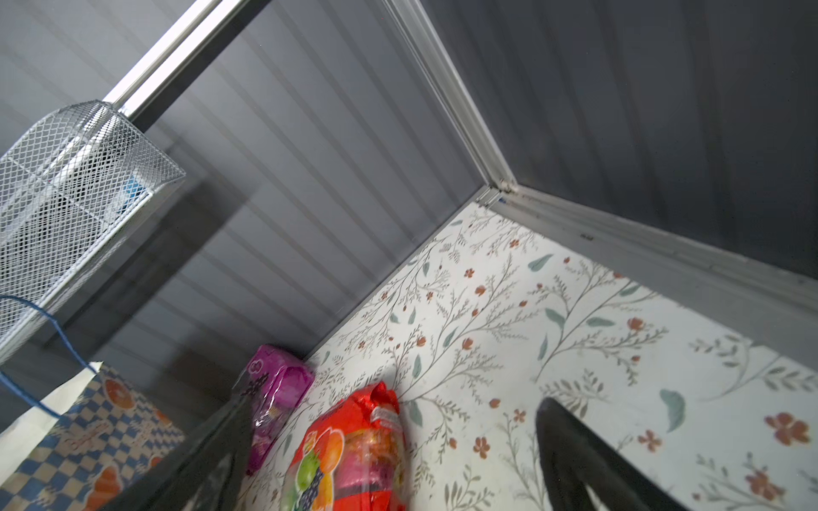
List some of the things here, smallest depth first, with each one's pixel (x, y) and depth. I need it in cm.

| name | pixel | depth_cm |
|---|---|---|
| red snack bag | [352, 457] | 27.8 |
| blue checkered paper bag | [109, 435] | 28.7 |
| purple snack bag | [277, 381] | 47.4 |

